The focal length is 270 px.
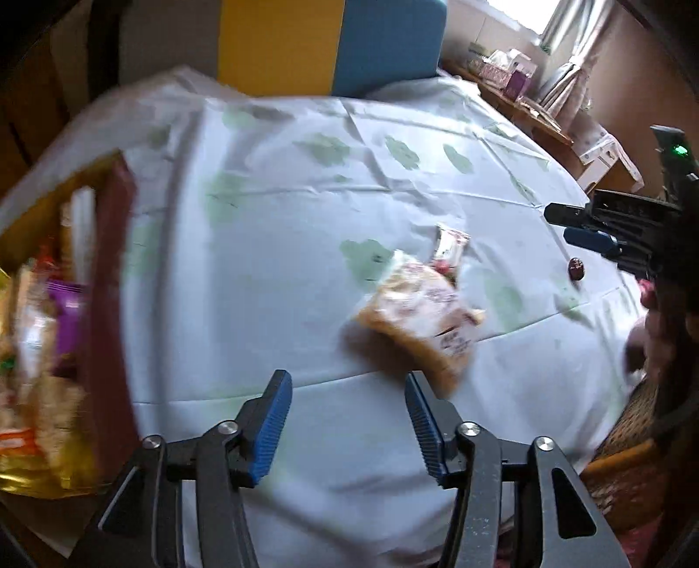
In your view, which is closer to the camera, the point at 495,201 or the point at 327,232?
the point at 327,232

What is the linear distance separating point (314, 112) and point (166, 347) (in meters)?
0.336

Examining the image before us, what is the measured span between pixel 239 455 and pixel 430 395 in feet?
0.230

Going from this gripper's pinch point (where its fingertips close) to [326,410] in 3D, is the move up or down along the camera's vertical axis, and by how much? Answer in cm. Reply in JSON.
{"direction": "down", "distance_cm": 2.8}

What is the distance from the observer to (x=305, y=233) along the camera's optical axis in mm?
205

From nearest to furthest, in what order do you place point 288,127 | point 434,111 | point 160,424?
1. point 160,424
2. point 288,127
3. point 434,111

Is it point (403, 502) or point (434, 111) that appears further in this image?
point (434, 111)

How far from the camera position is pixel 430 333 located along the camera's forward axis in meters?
0.162

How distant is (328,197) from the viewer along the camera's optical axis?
22.8 centimetres

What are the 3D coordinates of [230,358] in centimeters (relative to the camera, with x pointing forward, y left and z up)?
(15.1, 7.1, -3.2)

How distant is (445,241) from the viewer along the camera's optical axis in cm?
23.2

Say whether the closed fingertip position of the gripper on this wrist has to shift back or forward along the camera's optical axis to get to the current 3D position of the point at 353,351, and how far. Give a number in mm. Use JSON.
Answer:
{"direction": "forward", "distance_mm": 40}

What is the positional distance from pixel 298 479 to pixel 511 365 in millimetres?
181

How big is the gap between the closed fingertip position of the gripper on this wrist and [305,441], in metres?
0.050

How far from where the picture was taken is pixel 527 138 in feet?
1.694

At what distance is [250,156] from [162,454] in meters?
0.270

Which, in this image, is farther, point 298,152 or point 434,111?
point 434,111

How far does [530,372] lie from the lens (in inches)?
7.44

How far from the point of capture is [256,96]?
2.091 feet

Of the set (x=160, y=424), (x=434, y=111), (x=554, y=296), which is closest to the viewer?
(x=160, y=424)

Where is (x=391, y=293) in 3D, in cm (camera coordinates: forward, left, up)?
(17.6, -2.9, 0.7)

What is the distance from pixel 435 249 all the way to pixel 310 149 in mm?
172

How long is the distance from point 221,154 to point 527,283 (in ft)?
1.147

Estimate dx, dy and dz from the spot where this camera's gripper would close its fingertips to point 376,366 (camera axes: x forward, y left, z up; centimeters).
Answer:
(3.8, -1.9, -0.4)

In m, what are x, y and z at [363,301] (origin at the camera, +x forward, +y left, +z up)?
(0.188, -0.012, 0.003)

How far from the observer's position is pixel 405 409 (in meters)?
0.159

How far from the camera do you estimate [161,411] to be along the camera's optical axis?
0.125 metres
